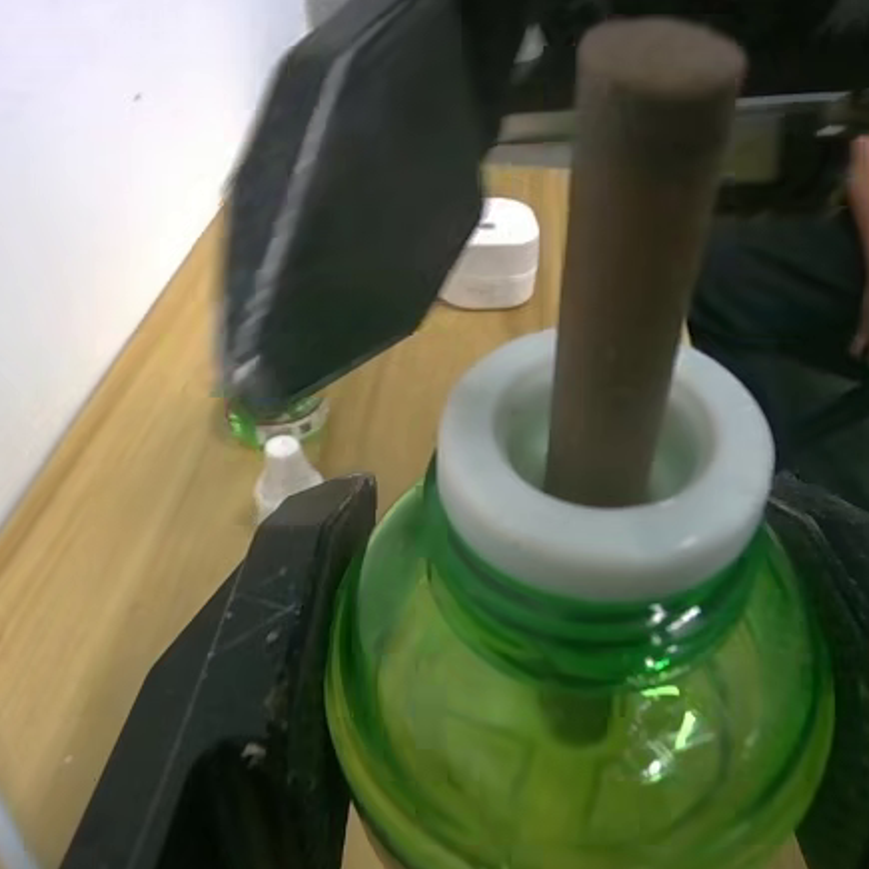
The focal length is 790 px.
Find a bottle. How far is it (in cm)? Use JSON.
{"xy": [580, 698], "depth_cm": 6.1}
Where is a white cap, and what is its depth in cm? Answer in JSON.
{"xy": [636, 554], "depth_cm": 5.6}
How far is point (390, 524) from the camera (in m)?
0.071
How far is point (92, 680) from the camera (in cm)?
25.5
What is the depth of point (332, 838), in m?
0.069
